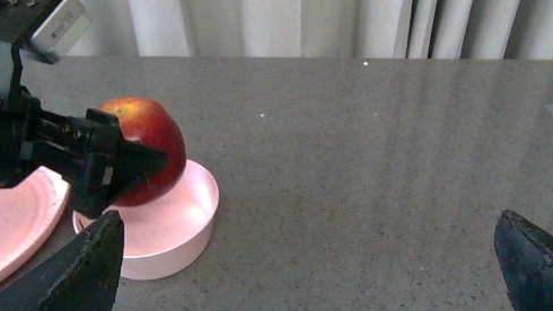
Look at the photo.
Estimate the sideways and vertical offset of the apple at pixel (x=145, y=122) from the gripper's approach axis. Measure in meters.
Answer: 0.107 m left, then 0.104 m down
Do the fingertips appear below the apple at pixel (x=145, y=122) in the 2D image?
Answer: yes
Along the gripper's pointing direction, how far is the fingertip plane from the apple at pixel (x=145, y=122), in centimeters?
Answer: ~22.4 cm
